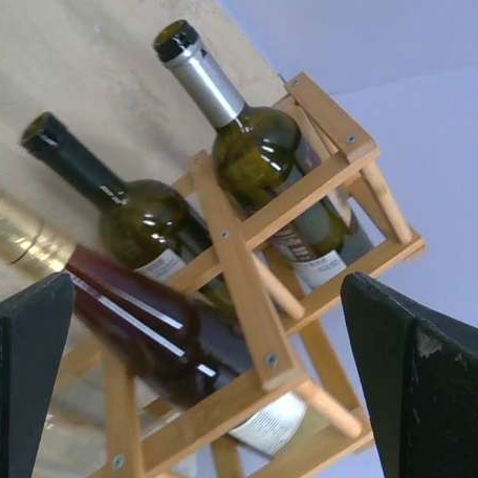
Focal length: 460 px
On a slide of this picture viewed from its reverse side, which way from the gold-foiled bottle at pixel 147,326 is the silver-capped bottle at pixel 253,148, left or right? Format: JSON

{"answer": "left"}

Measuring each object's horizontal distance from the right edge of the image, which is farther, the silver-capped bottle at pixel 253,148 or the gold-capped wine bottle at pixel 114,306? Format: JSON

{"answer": "the gold-capped wine bottle"}

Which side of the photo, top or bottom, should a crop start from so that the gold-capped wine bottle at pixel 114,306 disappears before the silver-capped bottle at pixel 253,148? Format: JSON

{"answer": "bottom"}

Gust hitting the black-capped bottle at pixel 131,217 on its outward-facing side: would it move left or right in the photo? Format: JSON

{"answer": "right"}

